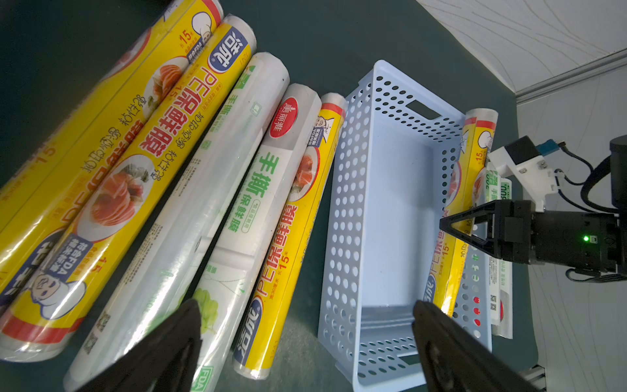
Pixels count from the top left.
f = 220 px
Suppose the photo fades out column by column, beginning on the left. Is the slim white cylindrical plastic-wrap roll near column 147, row 297 gone before the middle of the picture?
yes
Suppose the yellow-labelled cylindrical plastic-wrap roll near column 49, row 309 is to be moved into the slim white cylindrical plastic-wrap roll near column 147, row 297's column of the photo. Is the needed shift toward the right?
yes
If the gripper swept sideways toward the yellow-labelled cylindrical plastic-wrap roll near column 49, row 309, which of its sides, left or right, would the gripper reach first, as seen from the camera?
right
